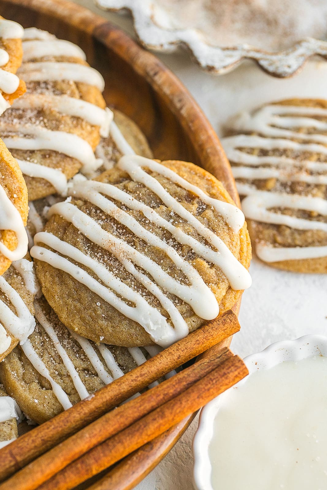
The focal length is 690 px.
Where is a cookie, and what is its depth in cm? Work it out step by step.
Position in the image: (144, 253)
Endpoints: (40, 279), (246, 228)
Apparent size = √((246 − 40)² + (279 − 228)²) = 212 px
Physical size ≈ 7.3 cm
Distance from the camera = focal length × physical size ÷ apparent size = 690 × 7.3 ÷ 212 = 23.8 cm
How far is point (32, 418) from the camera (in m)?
0.234
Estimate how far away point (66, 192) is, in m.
0.261
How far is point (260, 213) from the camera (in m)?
0.292
